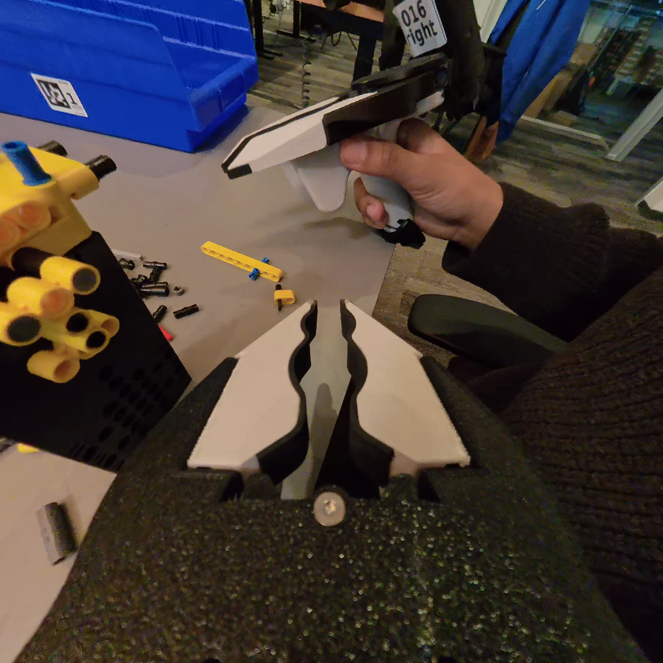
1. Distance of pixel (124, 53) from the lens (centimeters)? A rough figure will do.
25 cm
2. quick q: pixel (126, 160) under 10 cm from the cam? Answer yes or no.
No
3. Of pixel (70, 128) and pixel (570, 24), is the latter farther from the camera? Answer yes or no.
Yes
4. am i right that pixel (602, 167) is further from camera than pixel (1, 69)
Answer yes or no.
Yes
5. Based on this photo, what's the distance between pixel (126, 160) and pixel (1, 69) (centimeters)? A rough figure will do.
14 cm
